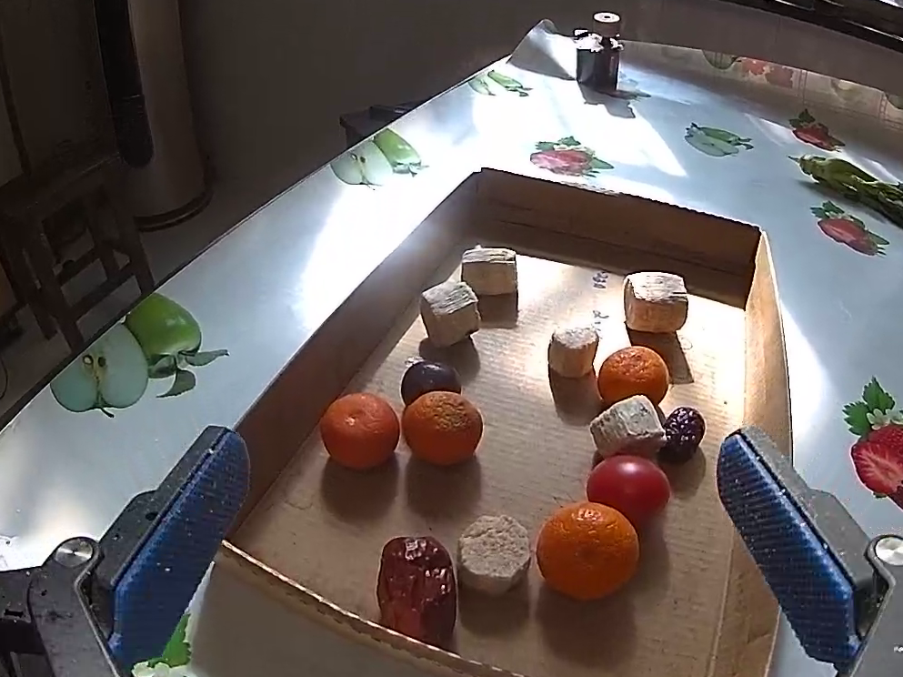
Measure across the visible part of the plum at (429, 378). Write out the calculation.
True size ≈ 2.5 cm
Edge pixels: (400, 385), (455, 372)
Size in the image = sqrt((455 - 400)^2 + (385 - 372)^2) = 57 px
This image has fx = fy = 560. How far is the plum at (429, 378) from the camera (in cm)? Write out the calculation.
Distance from the camera = focal length * true size / size in the image = 560 * 2.5 / 57 = 24.6 cm
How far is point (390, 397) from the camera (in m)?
0.261
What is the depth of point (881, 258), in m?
0.381
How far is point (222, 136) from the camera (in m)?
1.935
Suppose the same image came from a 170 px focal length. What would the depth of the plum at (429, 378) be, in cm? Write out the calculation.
Distance from the camera = focal length * true size / size in the image = 170 * 2.5 / 57 = 7.5 cm
